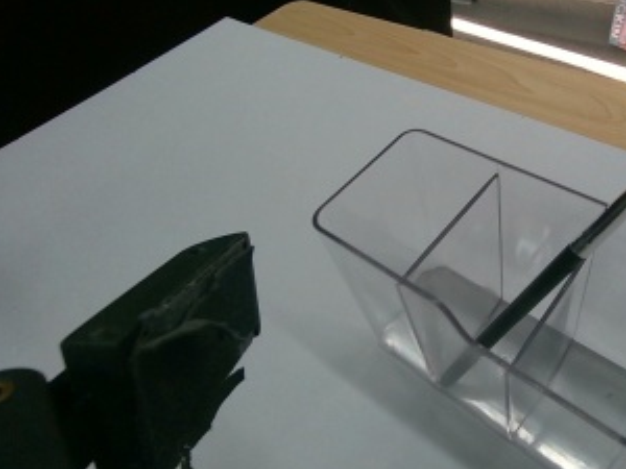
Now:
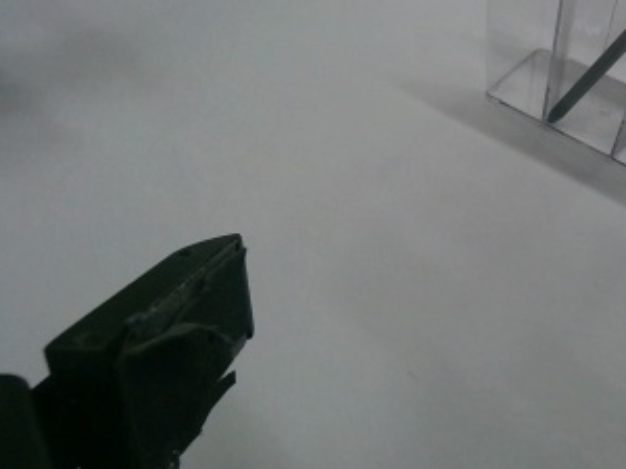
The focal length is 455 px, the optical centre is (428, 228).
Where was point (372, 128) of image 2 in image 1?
[251, 394]
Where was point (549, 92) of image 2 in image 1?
[432, 369]
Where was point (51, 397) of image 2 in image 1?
on the gripper
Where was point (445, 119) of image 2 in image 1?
[332, 378]
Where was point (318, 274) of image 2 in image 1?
out of view
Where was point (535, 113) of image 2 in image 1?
[427, 372]
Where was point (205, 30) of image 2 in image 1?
[94, 250]
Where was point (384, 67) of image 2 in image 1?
[274, 300]
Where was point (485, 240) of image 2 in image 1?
out of view
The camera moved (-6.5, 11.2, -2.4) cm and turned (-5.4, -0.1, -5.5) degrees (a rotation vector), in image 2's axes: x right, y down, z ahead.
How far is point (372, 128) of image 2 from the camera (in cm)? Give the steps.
Match in image 1: (251, 394)
Lens distortion: small
Without the rotation = (251, 394) rotated by (5.4, 0.1, 5.5) degrees = (244, 330)
Disparity in y = 330 − 128 = 202 px
Pixels from centre = 330 − 228 = 102 px
Depth = (focal length × move down − pixels from centre × move ahead) / disparity = (455 × 11.2 − 102 × (-2.4)) / 202 = (5096 − (-244.8)) / 202 = 5340.8 / 202 = 26.4 cm
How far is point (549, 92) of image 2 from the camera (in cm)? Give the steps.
Match in image 1: (432, 369)
Lens distortion: small
Without the rotation = (432, 369) rotated by (5.4, 0.1, 5.5) degrees = (422, 323)
Disparity in y = 323 − 92 = 231 px
Pixels from centre = 323 − 228 = 95 px
Depth = (focal length × move down − pixels from centre × move ahead) / disparity = (455 × 11.2 − 95 × (-2.4)) / 231 = (5096 − (-228)) / 231 = 5324 / 231 = 23.0 cm
